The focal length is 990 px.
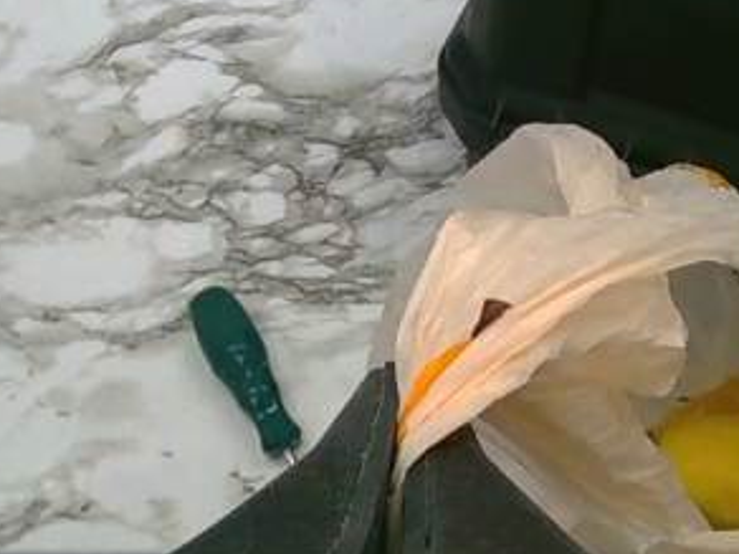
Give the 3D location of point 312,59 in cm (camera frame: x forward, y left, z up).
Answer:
(57.9, 3.2, 12.6)

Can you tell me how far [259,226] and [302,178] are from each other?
0.04 metres

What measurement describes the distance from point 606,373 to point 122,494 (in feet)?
1.15

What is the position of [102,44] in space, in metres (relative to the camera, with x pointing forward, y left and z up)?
(0.589, 0.154, 0.136)

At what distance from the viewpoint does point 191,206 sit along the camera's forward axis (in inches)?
20.79

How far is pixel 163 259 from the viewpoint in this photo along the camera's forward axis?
1.679 ft

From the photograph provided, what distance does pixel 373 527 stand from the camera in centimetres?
8.9

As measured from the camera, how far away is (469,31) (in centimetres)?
40.8

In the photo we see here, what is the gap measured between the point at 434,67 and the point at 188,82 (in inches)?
5.52

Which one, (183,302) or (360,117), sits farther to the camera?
(360,117)

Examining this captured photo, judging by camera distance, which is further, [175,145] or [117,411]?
[175,145]

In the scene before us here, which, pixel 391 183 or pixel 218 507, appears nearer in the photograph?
pixel 218 507

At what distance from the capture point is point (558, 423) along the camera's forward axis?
0.479 feet

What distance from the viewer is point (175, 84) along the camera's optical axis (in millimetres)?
571

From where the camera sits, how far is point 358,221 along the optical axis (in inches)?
20.47

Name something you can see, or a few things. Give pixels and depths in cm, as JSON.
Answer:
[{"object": "toolbox", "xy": [699, 34], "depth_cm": 35.0}, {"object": "bench", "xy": [16, 110], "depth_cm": 56.6}]

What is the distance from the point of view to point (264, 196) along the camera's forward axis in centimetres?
53.0

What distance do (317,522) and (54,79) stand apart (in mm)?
533
